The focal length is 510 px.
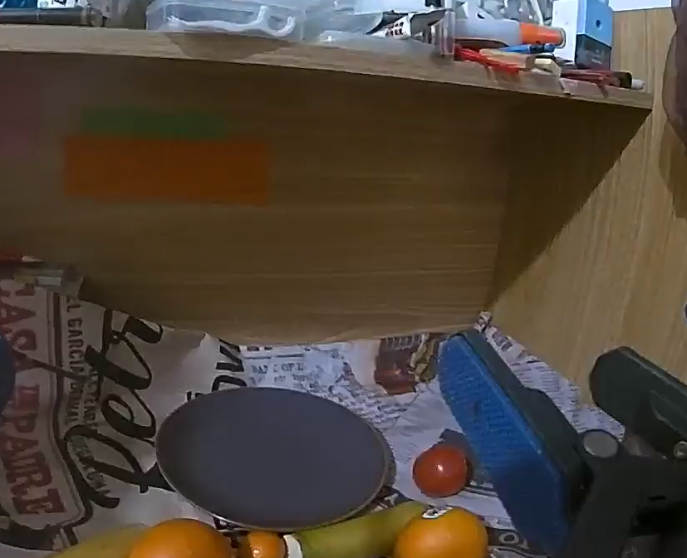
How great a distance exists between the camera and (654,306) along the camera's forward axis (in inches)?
16.68

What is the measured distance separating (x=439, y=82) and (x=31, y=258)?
1.314 ft

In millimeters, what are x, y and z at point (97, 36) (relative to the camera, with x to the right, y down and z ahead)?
(-128, -128, 225)

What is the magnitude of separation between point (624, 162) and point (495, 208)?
0.205 meters

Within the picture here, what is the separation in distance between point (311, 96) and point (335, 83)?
29 millimetres

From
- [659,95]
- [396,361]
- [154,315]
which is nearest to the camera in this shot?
[659,95]

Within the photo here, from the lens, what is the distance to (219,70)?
0.451 meters

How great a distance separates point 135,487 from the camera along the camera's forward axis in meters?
0.359

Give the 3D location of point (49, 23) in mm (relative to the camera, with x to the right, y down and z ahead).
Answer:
(-158, -138, 219)

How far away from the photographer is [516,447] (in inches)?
3.58

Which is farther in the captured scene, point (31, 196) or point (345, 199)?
point (345, 199)

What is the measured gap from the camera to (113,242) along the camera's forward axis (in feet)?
1.553

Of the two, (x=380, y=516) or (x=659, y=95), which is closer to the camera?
(x=380, y=516)

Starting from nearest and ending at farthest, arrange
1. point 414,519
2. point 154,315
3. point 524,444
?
point 524,444, point 414,519, point 154,315

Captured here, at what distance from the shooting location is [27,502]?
0.307 m

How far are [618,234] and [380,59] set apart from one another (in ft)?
1.058

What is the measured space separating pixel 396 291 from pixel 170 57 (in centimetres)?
42.6

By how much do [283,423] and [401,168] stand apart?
0.299m

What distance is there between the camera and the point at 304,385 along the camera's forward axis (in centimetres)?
57.5

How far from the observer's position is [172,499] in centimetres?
36.0

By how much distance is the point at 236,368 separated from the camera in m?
0.539

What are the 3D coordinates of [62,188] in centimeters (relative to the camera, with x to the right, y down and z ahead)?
(-27.1, -8.2, 43.5)

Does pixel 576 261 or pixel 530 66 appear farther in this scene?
pixel 576 261
